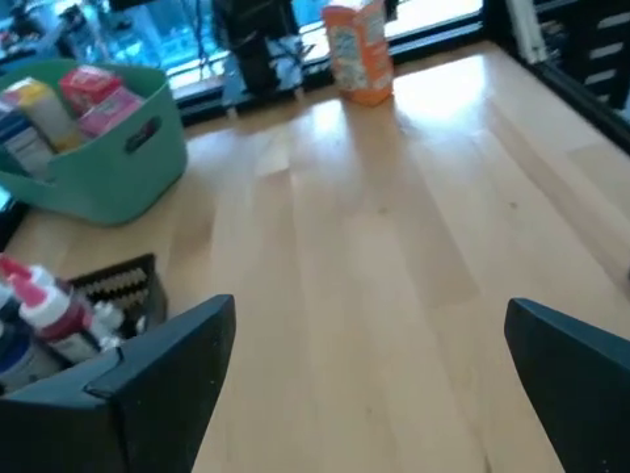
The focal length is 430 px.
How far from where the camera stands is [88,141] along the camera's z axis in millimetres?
463

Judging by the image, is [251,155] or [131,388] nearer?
[131,388]

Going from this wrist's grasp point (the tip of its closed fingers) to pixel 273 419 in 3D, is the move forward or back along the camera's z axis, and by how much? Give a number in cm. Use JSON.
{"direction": "forward", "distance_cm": 19.4}

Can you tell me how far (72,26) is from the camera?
6.226 feet

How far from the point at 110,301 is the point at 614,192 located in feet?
1.542

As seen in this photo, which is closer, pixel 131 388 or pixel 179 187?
pixel 131 388

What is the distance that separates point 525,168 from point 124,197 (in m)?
0.440

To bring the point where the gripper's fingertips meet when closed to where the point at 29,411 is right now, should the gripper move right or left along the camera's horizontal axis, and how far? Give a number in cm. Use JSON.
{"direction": "left", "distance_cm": 4.4}

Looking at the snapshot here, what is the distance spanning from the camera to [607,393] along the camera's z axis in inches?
2.77

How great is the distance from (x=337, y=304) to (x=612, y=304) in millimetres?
206

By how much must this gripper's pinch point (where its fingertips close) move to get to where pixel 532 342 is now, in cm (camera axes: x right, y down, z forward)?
(3.4, 0.3, -1.7)

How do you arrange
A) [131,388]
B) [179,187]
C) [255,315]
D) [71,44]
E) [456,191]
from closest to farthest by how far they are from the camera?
1. [131,388]
2. [255,315]
3. [456,191]
4. [179,187]
5. [71,44]

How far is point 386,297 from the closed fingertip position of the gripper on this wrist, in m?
0.249

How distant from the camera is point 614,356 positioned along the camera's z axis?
2.77 inches

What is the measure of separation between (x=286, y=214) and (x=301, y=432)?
233 millimetres

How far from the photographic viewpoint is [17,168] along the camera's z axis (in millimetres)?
551

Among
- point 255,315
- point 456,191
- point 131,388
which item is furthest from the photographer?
point 456,191

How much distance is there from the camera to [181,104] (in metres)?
0.698

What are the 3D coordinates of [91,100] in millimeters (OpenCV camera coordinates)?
(-274, -166, 527)

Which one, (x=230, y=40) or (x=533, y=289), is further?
(x=230, y=40)

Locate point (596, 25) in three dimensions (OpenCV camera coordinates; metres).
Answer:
(0.423, -0.316, 0.620)

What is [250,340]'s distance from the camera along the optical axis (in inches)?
14.06

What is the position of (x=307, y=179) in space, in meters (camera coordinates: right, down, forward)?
(-0.008, -0.066, 0.496)

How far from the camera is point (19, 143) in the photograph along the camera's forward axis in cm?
50.8

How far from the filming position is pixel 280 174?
1.702ft

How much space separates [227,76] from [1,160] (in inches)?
13.37

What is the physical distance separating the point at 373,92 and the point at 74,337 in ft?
1.449
